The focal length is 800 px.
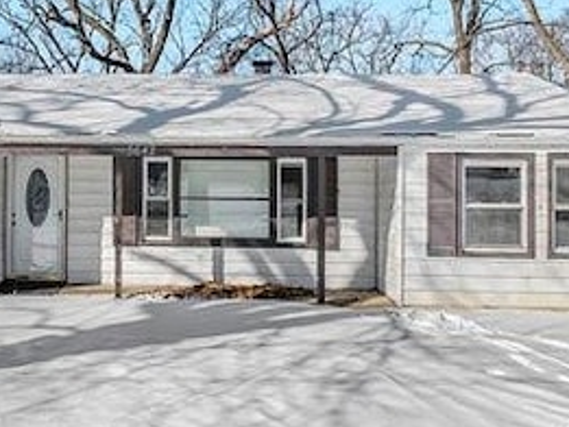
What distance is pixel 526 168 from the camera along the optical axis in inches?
426

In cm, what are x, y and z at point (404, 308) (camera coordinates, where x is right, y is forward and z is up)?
(152, 1071, -122)

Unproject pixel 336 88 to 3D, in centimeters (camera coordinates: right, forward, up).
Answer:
(87, 1386, 216)

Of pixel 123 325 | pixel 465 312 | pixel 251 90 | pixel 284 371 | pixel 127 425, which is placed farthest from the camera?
pixel 251 90

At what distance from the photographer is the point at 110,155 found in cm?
1151

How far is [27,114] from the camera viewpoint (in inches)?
451

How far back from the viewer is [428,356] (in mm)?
7786

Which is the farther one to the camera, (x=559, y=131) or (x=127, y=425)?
(x=559, y=131)

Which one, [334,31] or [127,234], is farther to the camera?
[334,31]

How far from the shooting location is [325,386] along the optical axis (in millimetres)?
6398

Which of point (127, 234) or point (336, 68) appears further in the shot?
point (336, 68)

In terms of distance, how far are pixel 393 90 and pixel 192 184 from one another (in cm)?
402

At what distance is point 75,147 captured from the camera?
1062 cm

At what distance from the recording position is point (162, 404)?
18.5 feet

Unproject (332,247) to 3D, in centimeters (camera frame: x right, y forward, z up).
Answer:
(68, 1206, -49)

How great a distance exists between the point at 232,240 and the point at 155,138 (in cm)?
221

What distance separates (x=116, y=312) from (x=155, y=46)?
61.3 feet

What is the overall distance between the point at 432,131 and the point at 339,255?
2.41 m

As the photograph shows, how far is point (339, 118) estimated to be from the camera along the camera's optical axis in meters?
11.8

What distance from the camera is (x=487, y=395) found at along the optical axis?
6.35 metres

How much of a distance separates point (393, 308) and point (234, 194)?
115 inches

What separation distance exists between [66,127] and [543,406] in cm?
727

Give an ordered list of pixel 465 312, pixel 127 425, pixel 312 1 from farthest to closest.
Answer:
1. pixel 312 1
2. pixel 465 312
3. pixel 127 425
